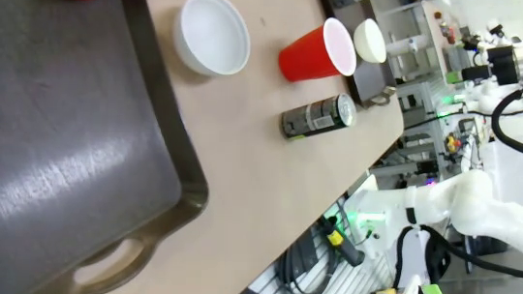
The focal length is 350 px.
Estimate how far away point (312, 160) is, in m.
0.630
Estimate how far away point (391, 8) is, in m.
3.050
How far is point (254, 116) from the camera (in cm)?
51.5
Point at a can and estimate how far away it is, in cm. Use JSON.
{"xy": [332, 113], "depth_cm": 50.2}
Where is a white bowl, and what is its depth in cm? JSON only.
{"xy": [211, 36], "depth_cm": 44.7}
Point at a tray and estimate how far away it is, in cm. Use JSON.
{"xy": [100, 165], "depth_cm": 30.4}
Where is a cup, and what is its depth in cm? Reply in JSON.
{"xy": [322, 54], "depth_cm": 52.1}
